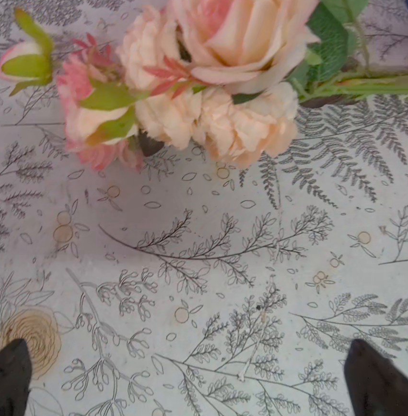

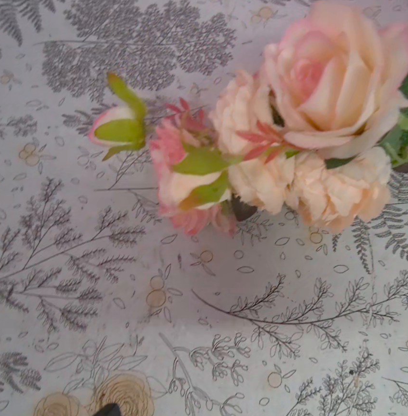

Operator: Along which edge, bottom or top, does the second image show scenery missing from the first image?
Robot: Top
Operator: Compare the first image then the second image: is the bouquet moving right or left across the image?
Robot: Right
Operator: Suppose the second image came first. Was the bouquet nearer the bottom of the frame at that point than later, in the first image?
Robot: Yes
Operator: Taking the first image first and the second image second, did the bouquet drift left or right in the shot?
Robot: Right
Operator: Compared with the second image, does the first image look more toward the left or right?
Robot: Right
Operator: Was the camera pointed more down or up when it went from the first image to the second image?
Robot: Up
